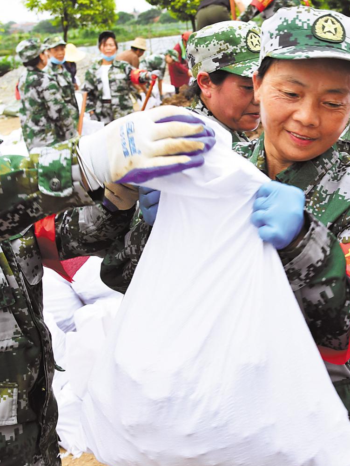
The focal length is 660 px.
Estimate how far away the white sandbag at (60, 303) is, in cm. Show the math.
Edges: (43, 276), (74, 328)
Real size ≈ 36.4 cm
Size in the image = √((74 − 43)² + (328 − 276)²) = 61 px
Distance = focal length × real size ÷ size in the image = 660 × 36.4 ÷ 61 = 393.8 cm
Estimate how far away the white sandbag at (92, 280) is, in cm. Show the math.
Edges: (88, 256), (111, 298)
Real size ≈ 28.6 cm
Size in the image = √((111 − 88)² + (298 − 256)²) = 48 px
Distance = focal length × real size ÷ size in the image = 660 × 28.6 ÷ 48 = 393.2 cm
